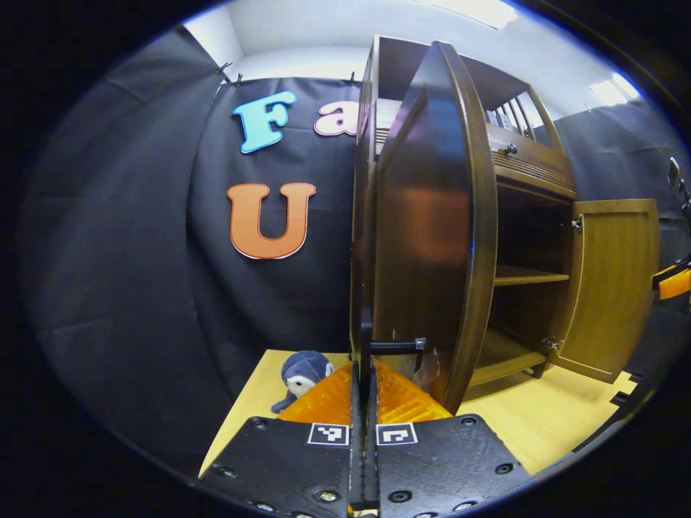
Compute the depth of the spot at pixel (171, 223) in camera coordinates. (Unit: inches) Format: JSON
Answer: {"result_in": 21.8}
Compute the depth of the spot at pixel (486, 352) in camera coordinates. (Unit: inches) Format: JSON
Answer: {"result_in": 21.0}
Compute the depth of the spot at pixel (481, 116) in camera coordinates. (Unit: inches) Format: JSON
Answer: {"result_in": 4.1}
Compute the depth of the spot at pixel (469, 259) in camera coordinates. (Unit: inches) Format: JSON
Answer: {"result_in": 4.6}
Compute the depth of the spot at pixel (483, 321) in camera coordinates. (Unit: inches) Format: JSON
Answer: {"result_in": 4.6}
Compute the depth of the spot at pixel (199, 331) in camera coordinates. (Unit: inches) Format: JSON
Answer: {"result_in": 25.4}
